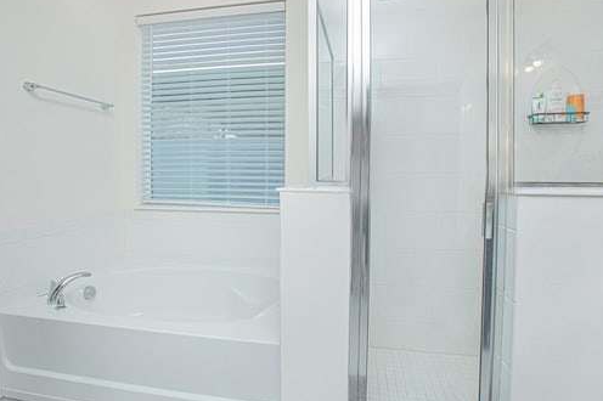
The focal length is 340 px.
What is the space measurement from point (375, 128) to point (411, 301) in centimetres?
78

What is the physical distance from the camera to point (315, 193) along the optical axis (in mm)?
1265

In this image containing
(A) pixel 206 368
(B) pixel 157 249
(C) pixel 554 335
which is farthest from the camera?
(B) pixel 157 249

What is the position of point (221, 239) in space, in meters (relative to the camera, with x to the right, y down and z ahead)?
(-0.56, 0.27, 2.36)

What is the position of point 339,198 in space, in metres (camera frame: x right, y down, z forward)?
(0.14, -0.01, 1.26)

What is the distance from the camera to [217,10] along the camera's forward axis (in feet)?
7.43

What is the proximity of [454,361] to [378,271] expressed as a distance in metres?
0.50

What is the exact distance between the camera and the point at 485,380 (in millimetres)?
1354

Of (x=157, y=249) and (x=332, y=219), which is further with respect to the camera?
(x=157, y=249)

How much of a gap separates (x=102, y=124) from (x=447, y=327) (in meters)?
2.37

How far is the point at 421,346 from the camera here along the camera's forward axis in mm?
1561

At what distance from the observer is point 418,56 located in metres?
1.44

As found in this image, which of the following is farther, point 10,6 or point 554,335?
point 10,6

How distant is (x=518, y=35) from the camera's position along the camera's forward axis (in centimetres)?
138

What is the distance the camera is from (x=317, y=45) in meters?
1.40

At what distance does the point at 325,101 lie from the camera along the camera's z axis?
141 centimetres

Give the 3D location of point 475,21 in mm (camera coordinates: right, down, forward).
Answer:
(666, -689, 1305)

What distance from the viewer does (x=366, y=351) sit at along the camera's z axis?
1.39 metres

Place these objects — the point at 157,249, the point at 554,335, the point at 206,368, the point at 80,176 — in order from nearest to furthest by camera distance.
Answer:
the point at 554,335
the point at 206,368
the point at 80,176
the point at 157,249

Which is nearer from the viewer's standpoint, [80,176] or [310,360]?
[310,360]

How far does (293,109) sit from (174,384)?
1.62 meters

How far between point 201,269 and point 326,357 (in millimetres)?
1242

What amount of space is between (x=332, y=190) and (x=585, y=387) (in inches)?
41.0
